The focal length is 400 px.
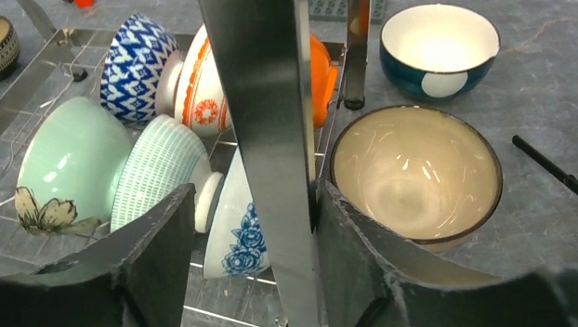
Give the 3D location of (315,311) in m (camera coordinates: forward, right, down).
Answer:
(0.207, 0.013, 0.075)

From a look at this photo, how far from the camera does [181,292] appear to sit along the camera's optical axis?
11.7 centimetres

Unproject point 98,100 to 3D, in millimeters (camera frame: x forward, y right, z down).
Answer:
(504, -251, -82)

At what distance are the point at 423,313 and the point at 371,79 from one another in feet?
1.465

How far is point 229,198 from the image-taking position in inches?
9.18

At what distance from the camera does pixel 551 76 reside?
0.453 metres

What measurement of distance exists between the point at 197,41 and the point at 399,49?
0.743ft

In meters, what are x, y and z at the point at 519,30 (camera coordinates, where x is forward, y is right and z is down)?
(0.500, 0.279, -0.162)

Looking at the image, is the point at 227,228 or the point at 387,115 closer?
the point at 227,228

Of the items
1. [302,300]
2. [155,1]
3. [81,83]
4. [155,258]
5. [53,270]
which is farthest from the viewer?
[155,1]

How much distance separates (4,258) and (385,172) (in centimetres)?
38.3

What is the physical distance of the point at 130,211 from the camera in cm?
25.9

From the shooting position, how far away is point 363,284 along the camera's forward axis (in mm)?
79

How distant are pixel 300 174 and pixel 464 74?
0.330 m

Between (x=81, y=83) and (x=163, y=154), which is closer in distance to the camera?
(x=163, y=154)

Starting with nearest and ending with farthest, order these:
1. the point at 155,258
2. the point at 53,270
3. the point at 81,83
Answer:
the point at 53,270
the point at 155,258
the point at 81,83

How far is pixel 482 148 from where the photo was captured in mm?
332

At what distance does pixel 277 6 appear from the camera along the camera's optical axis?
0.237 ft

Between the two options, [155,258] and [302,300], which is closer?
[155,258]

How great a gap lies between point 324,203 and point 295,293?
0.081 m

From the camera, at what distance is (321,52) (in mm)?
326

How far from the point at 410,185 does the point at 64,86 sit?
0.465 meters

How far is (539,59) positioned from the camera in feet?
1.538
